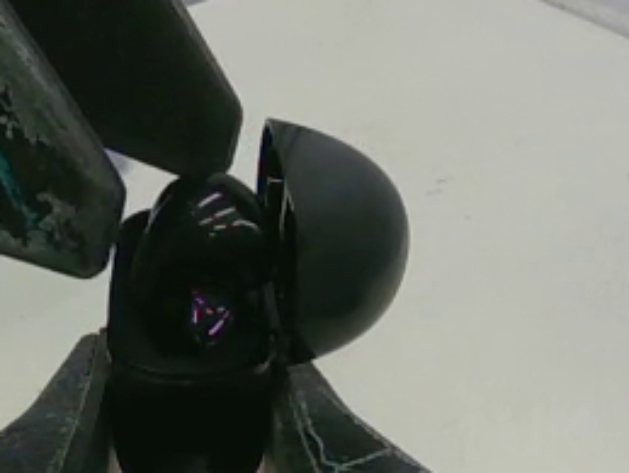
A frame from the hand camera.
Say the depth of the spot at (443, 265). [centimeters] 53.6 cm
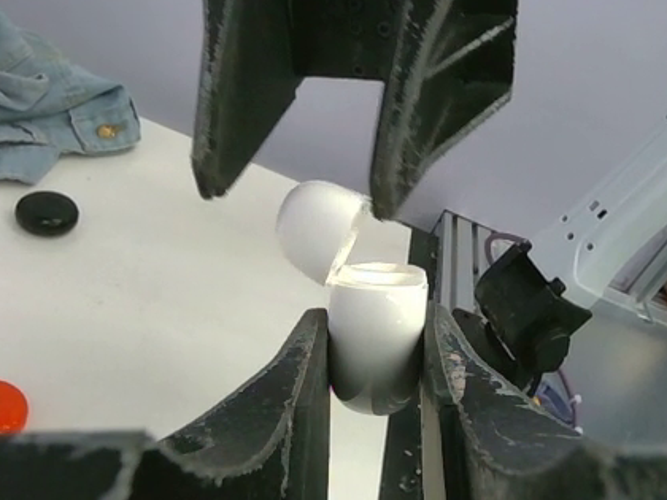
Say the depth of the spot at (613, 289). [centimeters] 82.3 cm
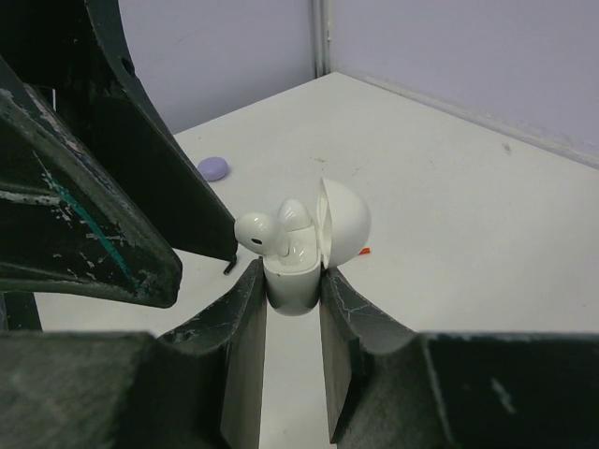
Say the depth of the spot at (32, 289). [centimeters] 9.3 cm
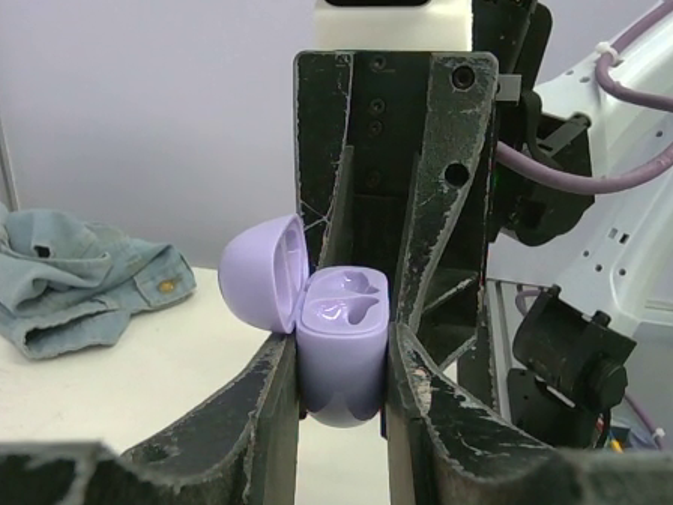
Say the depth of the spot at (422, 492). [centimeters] 7.5 cm
